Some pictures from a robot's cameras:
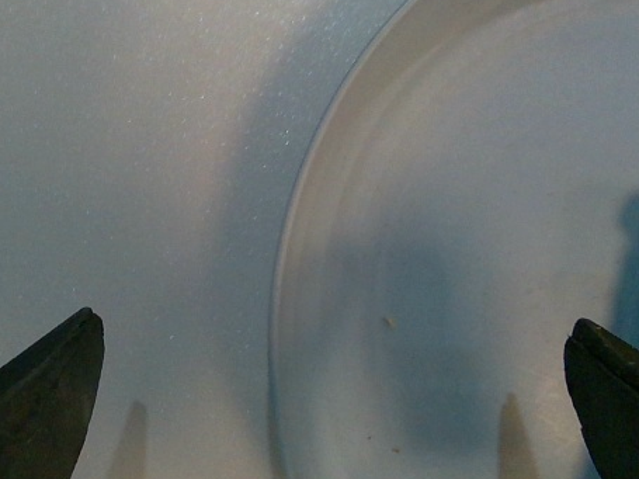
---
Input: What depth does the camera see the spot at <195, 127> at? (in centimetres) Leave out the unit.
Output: 13.3
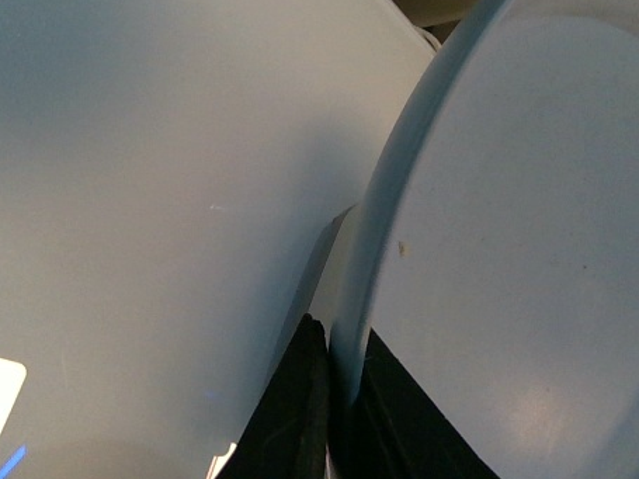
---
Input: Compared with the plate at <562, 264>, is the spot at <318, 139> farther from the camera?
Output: yes
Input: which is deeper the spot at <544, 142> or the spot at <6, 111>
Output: spot at <6, 111>
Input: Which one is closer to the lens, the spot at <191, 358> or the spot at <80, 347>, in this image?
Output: spot at <80, 347>
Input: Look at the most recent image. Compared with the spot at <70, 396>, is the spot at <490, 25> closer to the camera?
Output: yes
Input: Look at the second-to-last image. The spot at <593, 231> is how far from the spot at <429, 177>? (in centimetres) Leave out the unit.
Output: 3.9
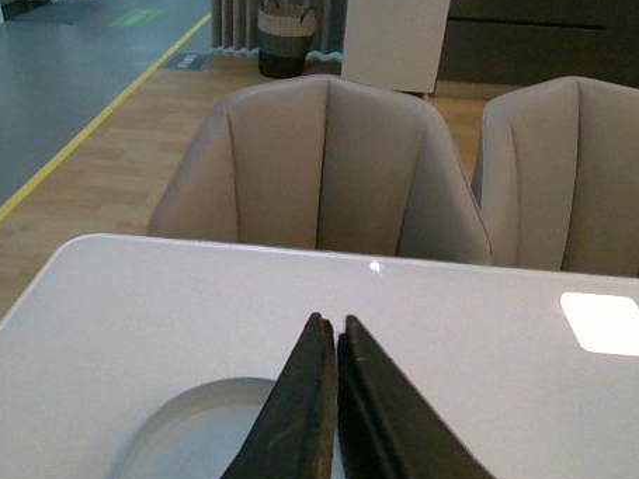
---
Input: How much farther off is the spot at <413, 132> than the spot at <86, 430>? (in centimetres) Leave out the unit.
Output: 32.1
